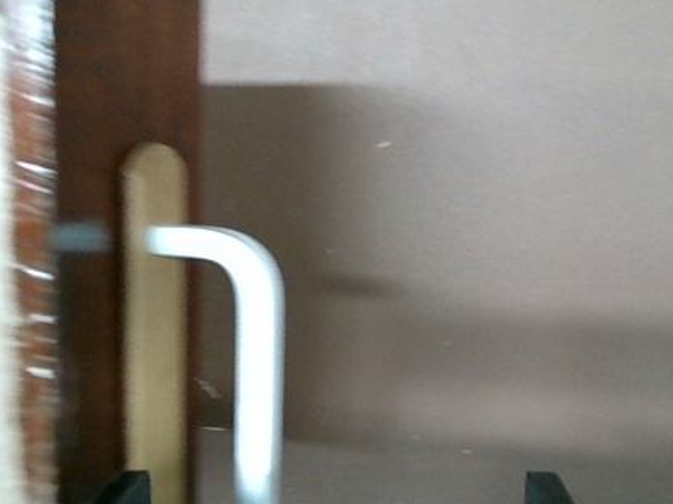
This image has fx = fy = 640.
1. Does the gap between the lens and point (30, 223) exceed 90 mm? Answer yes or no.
yes
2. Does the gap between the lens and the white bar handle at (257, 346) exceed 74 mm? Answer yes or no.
yes
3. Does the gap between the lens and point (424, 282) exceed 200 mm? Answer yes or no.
yes
